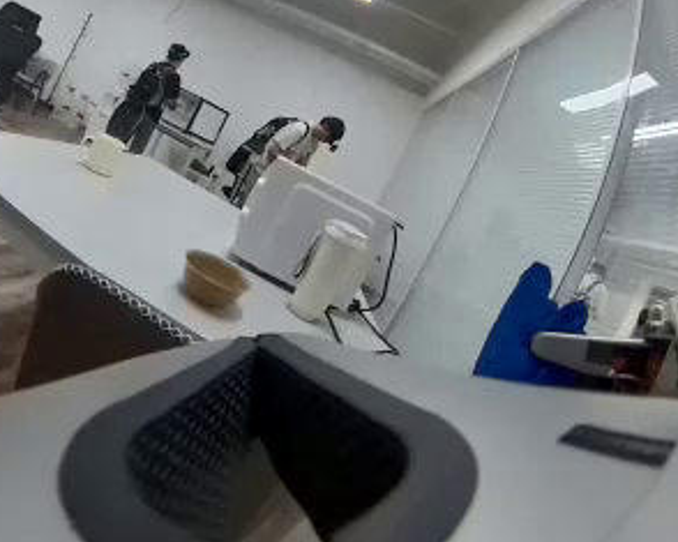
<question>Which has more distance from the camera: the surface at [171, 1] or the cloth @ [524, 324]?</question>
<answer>surface at [171, 1]</answer>
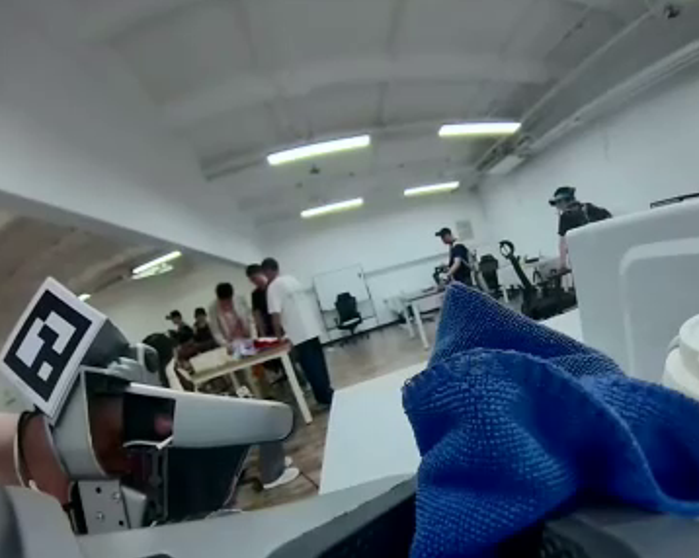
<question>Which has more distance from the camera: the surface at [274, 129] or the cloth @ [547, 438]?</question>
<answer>surface at [274, 129]</answer>
